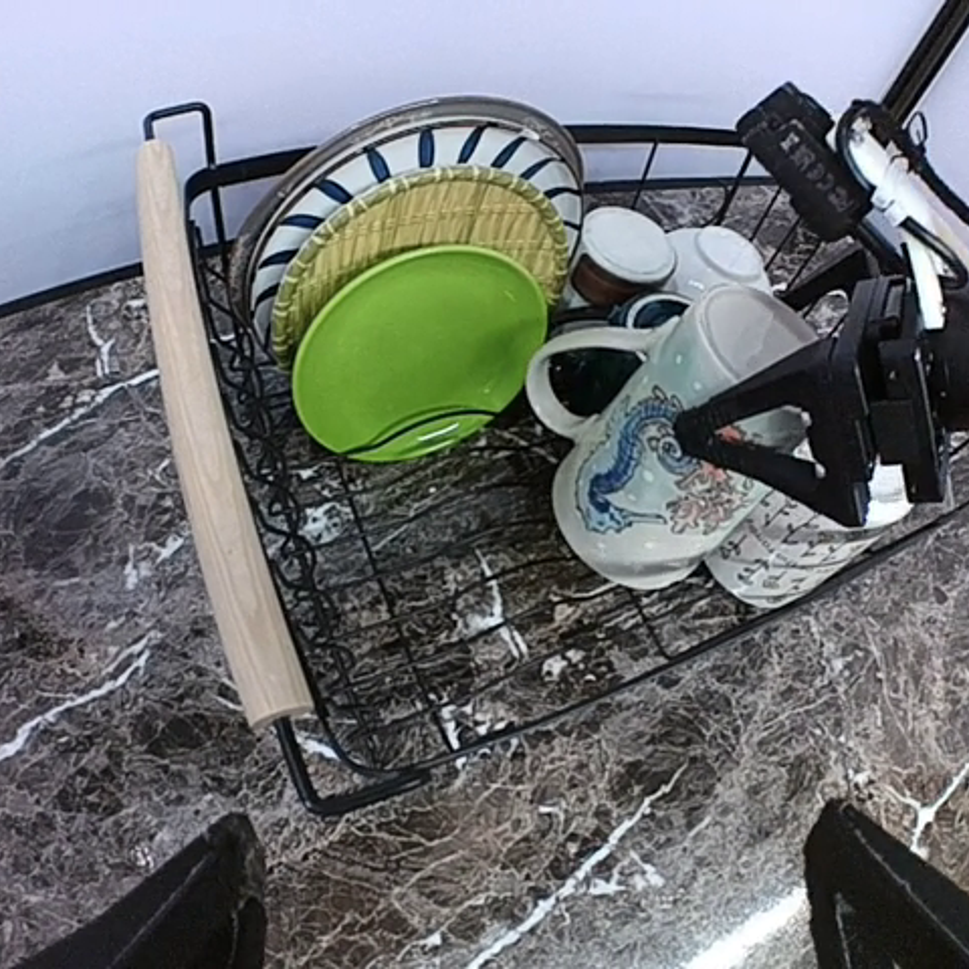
Operator: Swiping the pale patterned mug toward the gripper: right or left, from the camera's view?
Robot: left
Operator: If someone crossed the pale patterned mug over to the gripper's opposite side, would it move left or right as seen by the camera?
Robot: left
